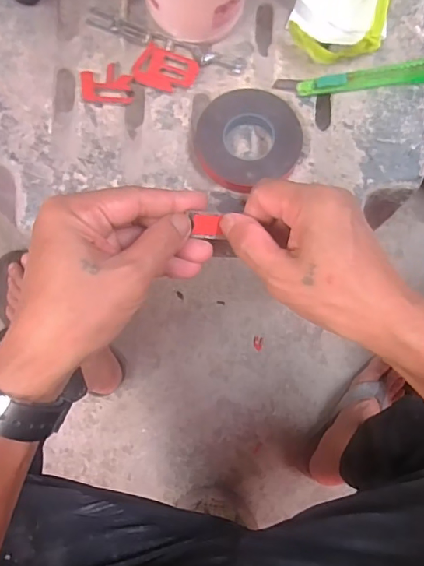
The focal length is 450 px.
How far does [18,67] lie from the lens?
36.8 cm

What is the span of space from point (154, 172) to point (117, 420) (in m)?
0.486

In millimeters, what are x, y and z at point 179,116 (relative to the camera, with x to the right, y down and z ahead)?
(-25, -131, 388)

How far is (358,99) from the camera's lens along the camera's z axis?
1.253 feet

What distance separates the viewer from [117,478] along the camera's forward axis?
723 millimetres

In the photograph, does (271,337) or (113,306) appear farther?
(271,337)

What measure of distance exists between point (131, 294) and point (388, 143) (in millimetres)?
246

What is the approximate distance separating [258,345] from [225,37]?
478 mm

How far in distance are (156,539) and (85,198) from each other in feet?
1.023

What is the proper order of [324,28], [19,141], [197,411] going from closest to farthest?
[19,141], [324,28], [197,411]

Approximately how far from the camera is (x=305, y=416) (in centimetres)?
75.5

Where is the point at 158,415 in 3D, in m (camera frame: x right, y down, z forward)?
(-0.088, 0.221, 0.737)

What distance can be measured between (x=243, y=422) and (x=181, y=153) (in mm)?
506

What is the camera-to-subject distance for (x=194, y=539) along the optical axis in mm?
404

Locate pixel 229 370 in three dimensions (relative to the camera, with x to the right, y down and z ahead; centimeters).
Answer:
(3.0, 15.0, 75.4)

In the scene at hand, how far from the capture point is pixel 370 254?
25.7cm

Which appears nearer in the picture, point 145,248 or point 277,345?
point 145,248

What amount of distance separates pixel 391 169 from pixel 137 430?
56.1 cm

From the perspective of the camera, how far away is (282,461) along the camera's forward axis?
74.7cm

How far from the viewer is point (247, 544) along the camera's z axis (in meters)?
0.384

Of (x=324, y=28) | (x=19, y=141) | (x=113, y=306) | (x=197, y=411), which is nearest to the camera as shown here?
(x=113, y=306)

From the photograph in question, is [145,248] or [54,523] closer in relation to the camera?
[145,248]

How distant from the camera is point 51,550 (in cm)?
35.6
